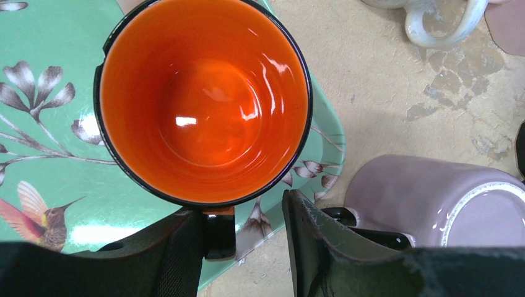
Q: Which object has less sideways clearance from the picture's right border, the handle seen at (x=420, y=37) or the mug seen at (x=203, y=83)?
A: the handle
Q: Where should a text box go to avoid covering the handle, right or left?
A: left
Q: Rebuilding this photo as paper cutout layers, should the mug be placed behind the handle?
A: no
Q: After turning the picture upside down, would the mug end up nearer the bottom edge than the handle?
A: no
Q: Drag the green floral tray seen at (x=75, y=205) horizontally toward the nearest side edge of the frame. Which of its sides is at the front, left or right?
A: left
